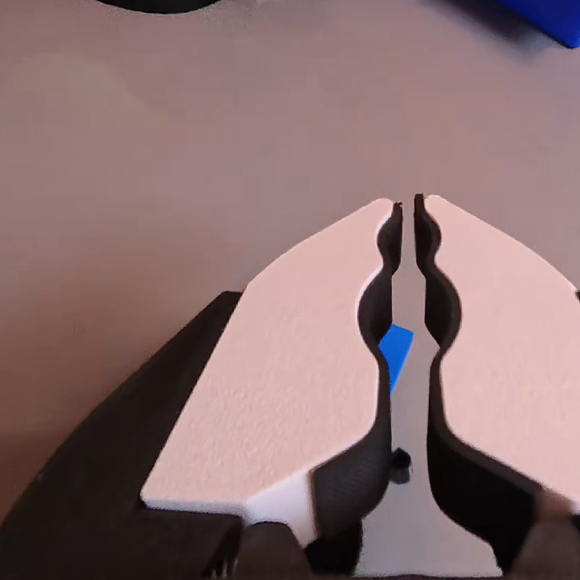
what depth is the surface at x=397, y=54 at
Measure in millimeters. Around 262mm.
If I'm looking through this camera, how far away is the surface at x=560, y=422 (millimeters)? Around 68mm.
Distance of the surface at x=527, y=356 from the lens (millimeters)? Around 78mm.
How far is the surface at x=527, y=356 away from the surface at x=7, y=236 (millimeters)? Around 223mm.
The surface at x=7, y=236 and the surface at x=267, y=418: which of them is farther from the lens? The surface at x=7, y=236.
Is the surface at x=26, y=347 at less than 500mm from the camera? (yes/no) Yes.
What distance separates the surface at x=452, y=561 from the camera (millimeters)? Around 173mm.
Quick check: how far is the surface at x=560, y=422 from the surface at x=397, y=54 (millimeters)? Around 237mm.
